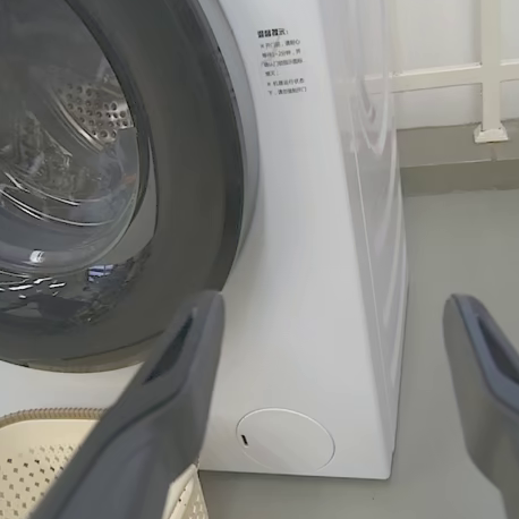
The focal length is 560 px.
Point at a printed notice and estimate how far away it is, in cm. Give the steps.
Location: (284, 67)
Opposite edges: (278, 27), (285, 95)
Size in the image = sqrt((285 - 278)^2 + (95 - 27)^2) = 68 px
True size ≈ 4.6 cm
Depth = focal length * true size / size in the image = 560 * 4.6 / 68 = 37.9 cm
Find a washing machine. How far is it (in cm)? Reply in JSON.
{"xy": [27, 13], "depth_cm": 44.0}
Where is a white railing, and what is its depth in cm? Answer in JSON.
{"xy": [491, 73], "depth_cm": 115.2}
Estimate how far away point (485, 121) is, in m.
1.198
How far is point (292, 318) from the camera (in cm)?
50.2
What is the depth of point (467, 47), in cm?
116.0
